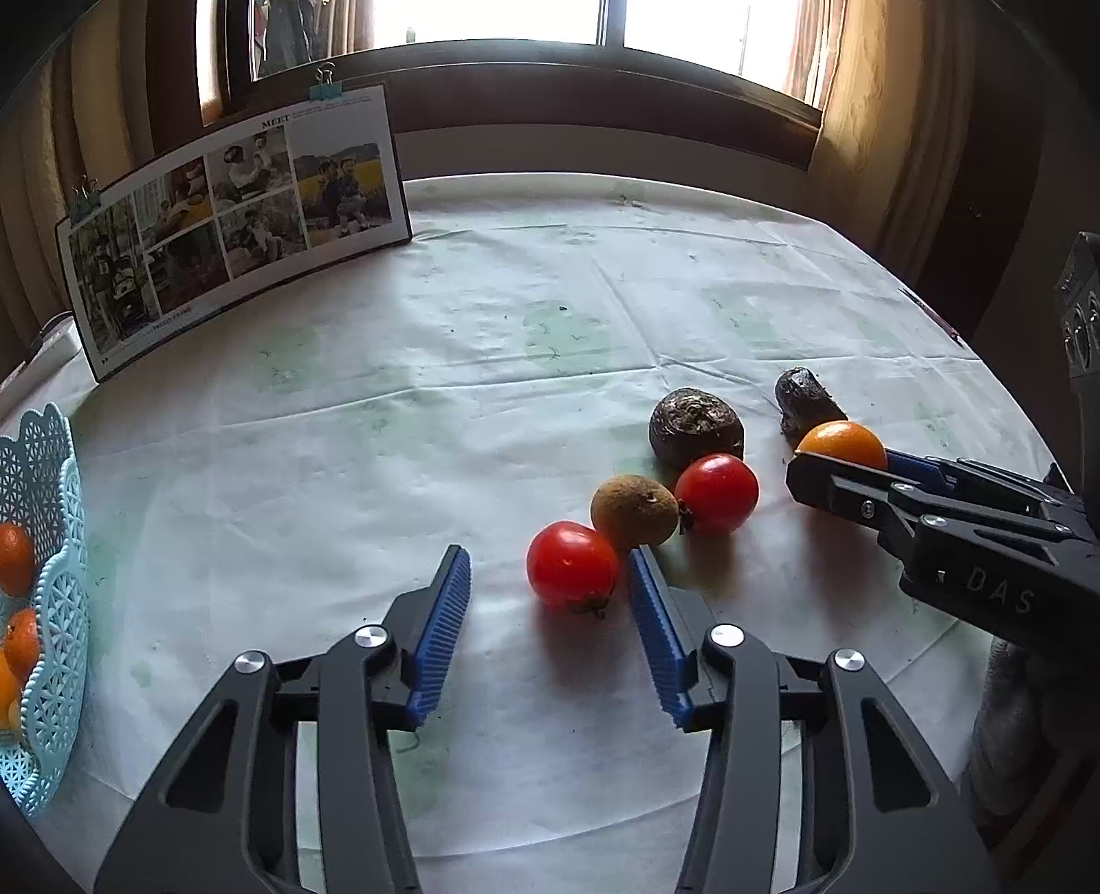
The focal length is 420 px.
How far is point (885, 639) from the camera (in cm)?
11.2
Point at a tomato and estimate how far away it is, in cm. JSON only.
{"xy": [716, 488], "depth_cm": 12.8}
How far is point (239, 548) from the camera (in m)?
0.12
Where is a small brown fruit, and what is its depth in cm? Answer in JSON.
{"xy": [636, 510], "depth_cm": 12.5}
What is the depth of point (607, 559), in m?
0.11
